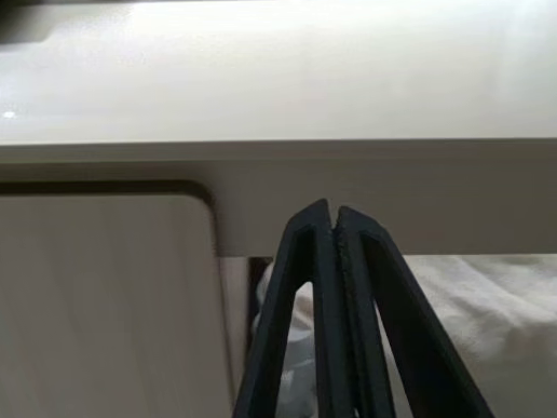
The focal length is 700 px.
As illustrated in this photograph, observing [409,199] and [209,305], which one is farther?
[209,305]

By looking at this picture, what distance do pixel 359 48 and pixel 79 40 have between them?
0.214m

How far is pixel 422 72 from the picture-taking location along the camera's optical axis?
499 millimetres

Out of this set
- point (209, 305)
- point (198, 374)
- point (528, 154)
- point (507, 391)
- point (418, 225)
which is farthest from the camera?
point (507, 391)

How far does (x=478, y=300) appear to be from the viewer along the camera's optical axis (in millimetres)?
759

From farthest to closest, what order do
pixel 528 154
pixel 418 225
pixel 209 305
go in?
pixel 209 305 → pixel 418 225 → pixel 528 154

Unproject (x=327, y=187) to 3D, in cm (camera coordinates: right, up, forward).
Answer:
(3.2, 1.3, 45.7)

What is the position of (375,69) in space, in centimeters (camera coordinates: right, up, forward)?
(6.8, 9.7, 50.3)

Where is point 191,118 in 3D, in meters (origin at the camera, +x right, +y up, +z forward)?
(-0.056, 0.057, 0.454)

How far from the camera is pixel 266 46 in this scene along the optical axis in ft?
1.748

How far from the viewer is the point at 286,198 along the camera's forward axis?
46.4cm

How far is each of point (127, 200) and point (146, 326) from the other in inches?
4.92

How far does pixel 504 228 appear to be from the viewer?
479mm

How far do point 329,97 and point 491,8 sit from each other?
7.70 inches

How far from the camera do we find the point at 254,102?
1.543ft

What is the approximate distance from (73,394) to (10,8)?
330 mm

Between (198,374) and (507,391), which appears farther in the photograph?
(507,391)

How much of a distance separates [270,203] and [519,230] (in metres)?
0.171

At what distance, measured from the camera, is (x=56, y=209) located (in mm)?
461

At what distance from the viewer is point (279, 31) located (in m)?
0.552

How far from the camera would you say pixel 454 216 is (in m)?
0.473

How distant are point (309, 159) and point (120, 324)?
205 mm

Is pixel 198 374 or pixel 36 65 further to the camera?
pixel 198 374
